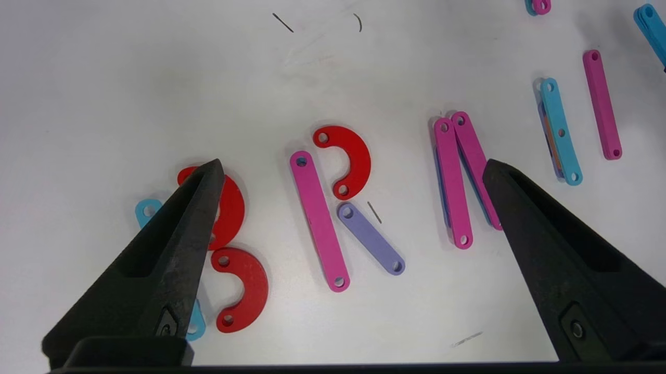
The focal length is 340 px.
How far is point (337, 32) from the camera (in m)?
0.310
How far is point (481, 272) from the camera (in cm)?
34.8
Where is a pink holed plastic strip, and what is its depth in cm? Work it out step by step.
Position in the image: (310, 194)
Opposite edges: (297, 152), (341, 291)
Size in the image = √((341 - 297)² + (291 - 152)²) = 146 px
Actual size ≈ 13.1 cm
Distance = focal length × actual size / size in the image = 340 × 13.1 / 146 = 30.5 cm
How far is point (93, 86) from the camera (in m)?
0.264
